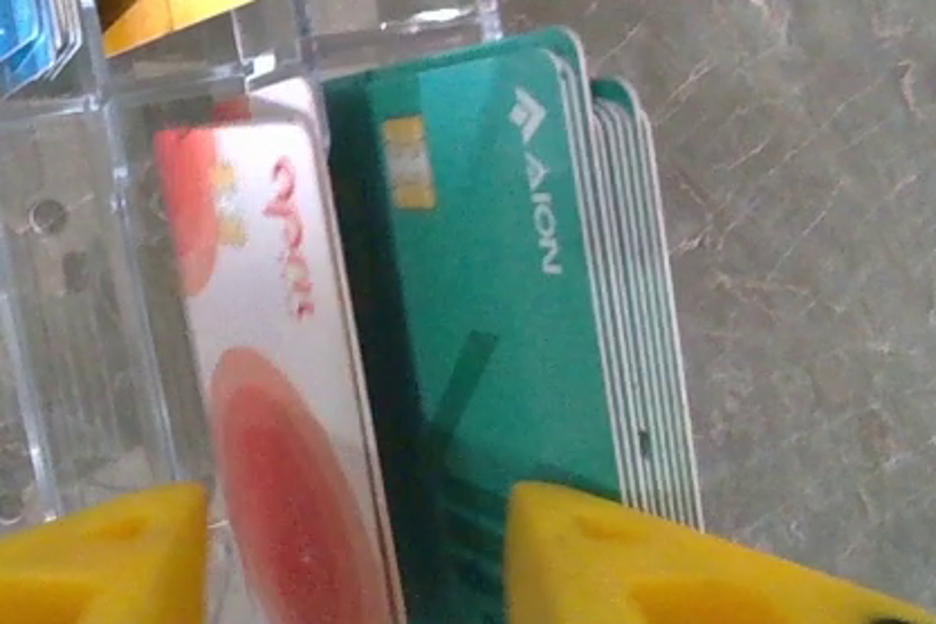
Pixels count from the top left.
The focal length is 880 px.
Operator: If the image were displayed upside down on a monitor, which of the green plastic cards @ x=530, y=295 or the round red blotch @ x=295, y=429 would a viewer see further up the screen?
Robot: the round red blotch
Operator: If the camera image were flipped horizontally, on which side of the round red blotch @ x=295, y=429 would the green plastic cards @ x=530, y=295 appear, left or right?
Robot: left
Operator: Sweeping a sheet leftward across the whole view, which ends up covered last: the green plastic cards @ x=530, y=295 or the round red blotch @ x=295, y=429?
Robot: the round red blotch
